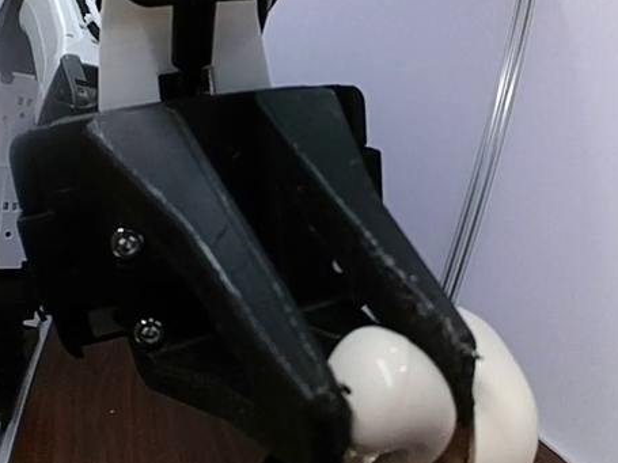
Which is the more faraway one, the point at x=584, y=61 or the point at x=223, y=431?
point at x=584, y=61

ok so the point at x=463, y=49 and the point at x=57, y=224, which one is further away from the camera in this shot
point at x=463, y=49

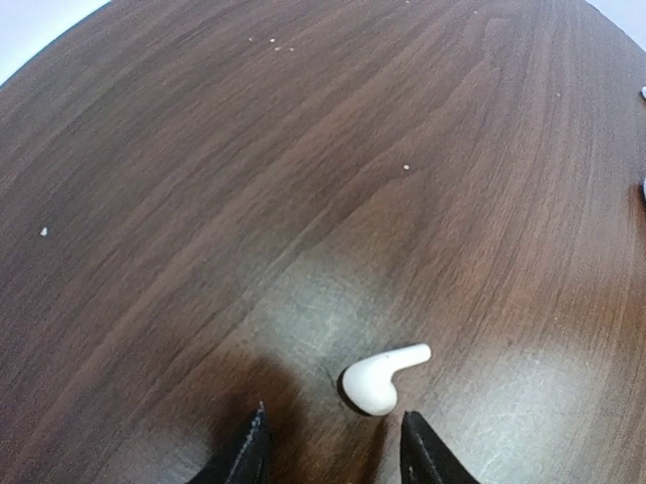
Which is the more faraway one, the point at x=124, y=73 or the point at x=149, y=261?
point at x=124, y=73

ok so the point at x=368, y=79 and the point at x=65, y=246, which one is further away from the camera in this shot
point at x=368, y=79

